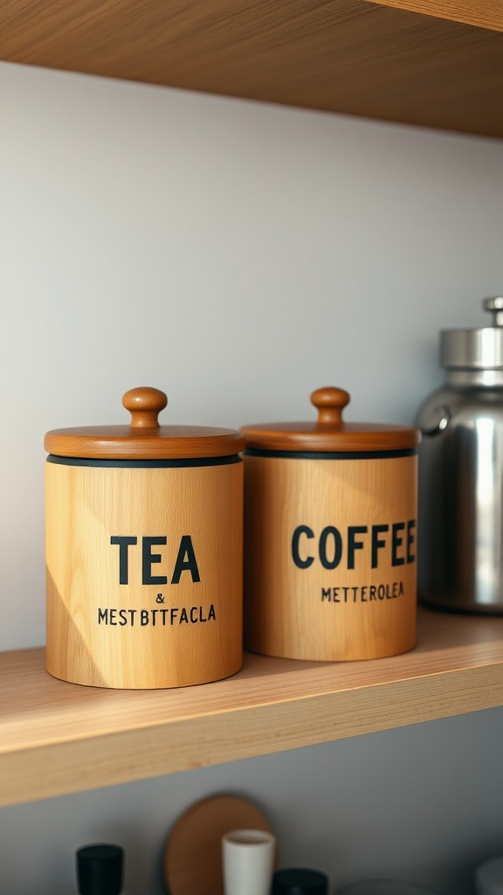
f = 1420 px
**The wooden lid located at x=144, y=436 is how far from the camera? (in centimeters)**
80.9 centimeters

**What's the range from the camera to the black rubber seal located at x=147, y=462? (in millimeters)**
804 millimeters

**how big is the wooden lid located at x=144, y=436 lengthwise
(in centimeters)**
11.2 centimeters

